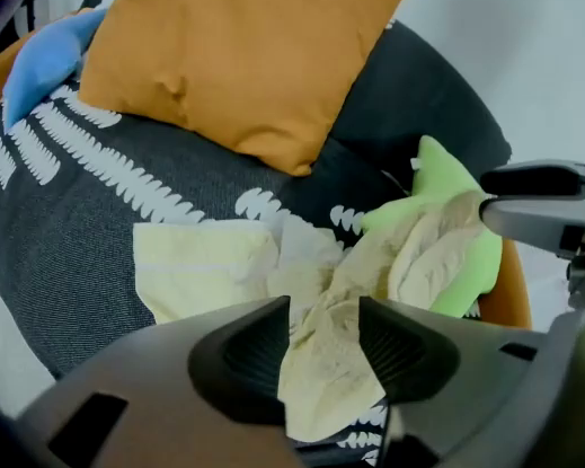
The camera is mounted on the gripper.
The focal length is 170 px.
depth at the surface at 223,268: 6.2 inches
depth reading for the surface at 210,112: 6.8 inches
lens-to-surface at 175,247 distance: 5.9 inches
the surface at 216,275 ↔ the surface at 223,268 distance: 0.3 inches
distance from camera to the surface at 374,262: 6.0 inches
